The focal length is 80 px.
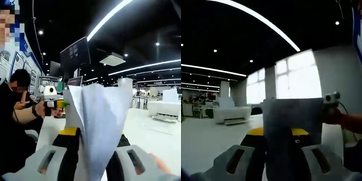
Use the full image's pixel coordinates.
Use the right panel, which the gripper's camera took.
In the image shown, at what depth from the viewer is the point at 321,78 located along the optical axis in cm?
210.4

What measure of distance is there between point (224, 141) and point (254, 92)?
4064 millimetres

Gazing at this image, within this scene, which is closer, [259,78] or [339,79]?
[339,79]

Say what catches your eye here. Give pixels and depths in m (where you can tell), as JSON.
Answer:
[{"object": "white table", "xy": [205, 139]}, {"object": "printer", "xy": [232, 114], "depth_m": 0.720}, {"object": "bright windows", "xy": [297, 77]}, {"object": "papers", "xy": [294, 124]}]

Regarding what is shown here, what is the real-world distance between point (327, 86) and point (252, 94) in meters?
3.709

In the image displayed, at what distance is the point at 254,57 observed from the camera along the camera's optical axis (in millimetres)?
3433

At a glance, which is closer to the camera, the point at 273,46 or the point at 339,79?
the point at 339,79

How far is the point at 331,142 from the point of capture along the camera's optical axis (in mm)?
214

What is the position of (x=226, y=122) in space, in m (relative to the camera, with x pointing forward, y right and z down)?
(0.646, -0.451, 0.306)

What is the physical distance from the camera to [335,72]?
1.788 m

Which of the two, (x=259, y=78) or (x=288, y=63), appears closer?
(x=288, y=63)

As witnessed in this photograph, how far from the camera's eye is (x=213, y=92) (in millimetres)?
5441

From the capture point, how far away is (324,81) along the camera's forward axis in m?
2.026

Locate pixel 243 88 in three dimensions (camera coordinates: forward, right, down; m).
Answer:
(5.207, -1.892, -0.116)

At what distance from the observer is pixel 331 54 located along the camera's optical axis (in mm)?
1861

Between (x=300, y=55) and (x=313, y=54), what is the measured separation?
0.548m

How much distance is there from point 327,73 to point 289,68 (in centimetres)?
146.0

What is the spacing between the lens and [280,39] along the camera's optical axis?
2.473m
